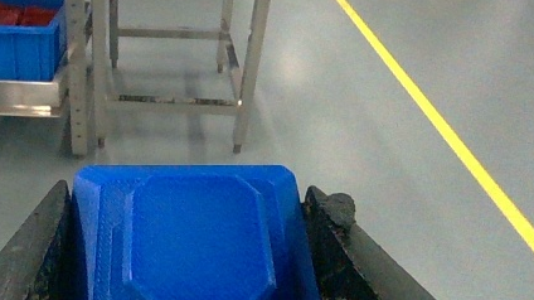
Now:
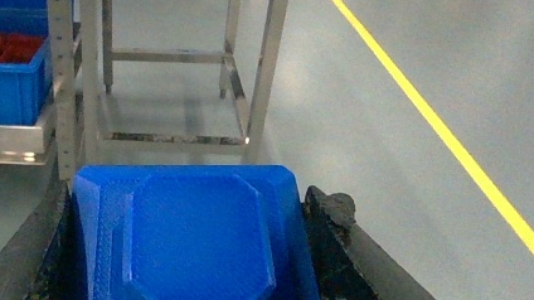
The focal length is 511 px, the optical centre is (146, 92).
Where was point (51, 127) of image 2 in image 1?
[65, 86]
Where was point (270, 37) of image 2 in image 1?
[259, 6]
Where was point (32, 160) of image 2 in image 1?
[48, 114]
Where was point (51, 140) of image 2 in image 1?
[65, 96]
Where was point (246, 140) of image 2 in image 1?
[239, 102]
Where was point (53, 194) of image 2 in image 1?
on the gripper
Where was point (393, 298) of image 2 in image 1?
on the gripper
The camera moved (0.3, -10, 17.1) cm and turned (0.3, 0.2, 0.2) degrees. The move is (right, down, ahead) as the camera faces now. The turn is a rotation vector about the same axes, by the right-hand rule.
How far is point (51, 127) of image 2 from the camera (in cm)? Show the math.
Same point in image 1: (65, 86)
Lens distortion: small
Without the rotation = (65, 86) rotated by (-0.3, -0.2, -0.2) degrees = (63, 89)
Shift in y = 89 - 127 = -38 px
Pixels from centre = 89 - 92 = -3 px
Depth = (focal length × move down - pixels from centre × move ahead) / shift = (511 × (-10) - (-3) × 17.1) / (-38) = (-5110 - (-51.3)) / (-38) = -5058.7 / (-38) = 133.1 cm
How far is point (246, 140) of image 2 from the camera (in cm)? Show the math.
Same point in image 1: (239, 102)
Lens distortion: small
Without the rotation = (239, 102) rotated by (-0.3, -0.2, -0.2) degrees = (237, 104)
Shift in y = 104 - 140 = -36 px
Pixels from centre = 104 - 92 = 12 px
Depth = (focal length × move down - pixels from centre × move ahead) / shift = (511 × (-10) - 12 × 17.1) / (-36) = (-5110 - 205.2) / (-36) = -5315.2 / (-36) = 147.6 cm
